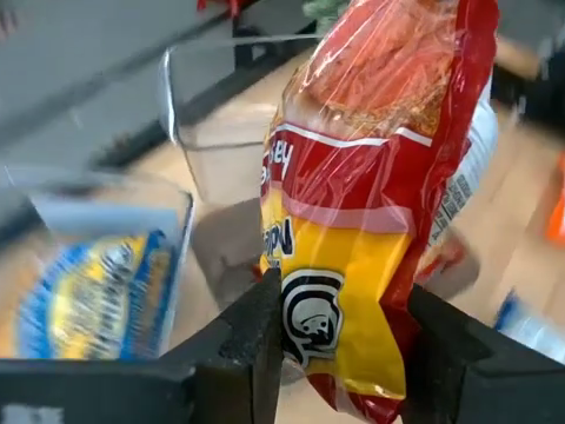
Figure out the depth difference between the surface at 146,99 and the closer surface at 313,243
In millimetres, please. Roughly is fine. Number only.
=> 1659
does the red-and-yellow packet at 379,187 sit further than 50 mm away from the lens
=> Yep.
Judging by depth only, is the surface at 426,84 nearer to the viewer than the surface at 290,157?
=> Yep.
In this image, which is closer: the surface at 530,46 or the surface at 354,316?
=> surface at 354,316
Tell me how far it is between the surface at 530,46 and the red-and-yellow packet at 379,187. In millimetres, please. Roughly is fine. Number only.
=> 750
